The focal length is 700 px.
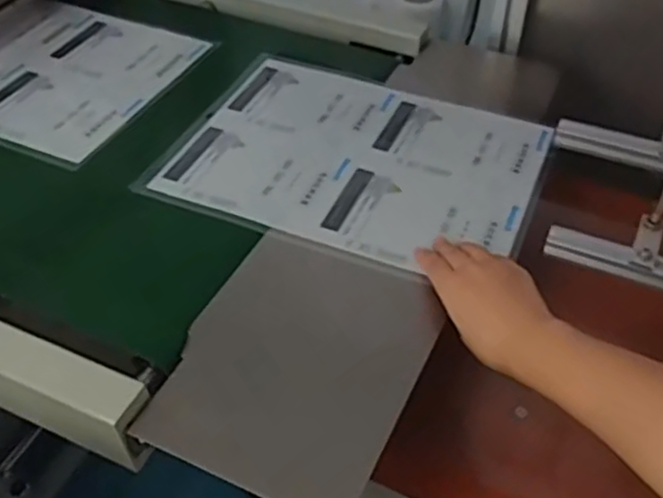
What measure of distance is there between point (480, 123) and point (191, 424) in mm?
481

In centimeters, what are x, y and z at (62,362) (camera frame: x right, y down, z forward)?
(-21.3, 8.9, 55.6)

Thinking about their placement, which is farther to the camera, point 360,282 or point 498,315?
point 360,282

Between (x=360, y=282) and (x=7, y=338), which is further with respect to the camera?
(x=360, y=282)

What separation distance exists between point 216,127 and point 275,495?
0.450 meters

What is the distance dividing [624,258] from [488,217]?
6.44 inches

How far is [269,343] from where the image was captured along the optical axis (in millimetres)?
575

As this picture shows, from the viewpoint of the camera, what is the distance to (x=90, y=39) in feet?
3.137

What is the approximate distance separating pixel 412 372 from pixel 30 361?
304 mm

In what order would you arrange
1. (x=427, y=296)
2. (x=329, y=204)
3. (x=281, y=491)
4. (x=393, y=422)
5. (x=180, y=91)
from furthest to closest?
(x=180, y=91) → (x=329, y=204) → (x=427, y=296) → (x=393, y=422) → (x=281, y=491)

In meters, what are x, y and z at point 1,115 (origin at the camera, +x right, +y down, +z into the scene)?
(-0.392, -0.158, 0.836)

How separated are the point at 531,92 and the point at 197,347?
60.1 cm

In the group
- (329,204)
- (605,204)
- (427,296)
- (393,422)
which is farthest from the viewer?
(605,204)

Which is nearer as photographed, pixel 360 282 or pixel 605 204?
pixel 360 282

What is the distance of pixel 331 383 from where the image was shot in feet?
1.834

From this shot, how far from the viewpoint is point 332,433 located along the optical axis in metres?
0.530

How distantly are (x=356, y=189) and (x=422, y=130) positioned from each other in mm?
130

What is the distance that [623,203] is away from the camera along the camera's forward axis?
876 mm

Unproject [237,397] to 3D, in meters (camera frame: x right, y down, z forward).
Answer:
(-0.072, 0.114, 0.541)

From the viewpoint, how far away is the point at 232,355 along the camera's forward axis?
22.23 inches

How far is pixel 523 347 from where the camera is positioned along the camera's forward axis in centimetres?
51.4

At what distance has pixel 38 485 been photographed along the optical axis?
0.985m

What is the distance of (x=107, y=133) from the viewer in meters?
0.802
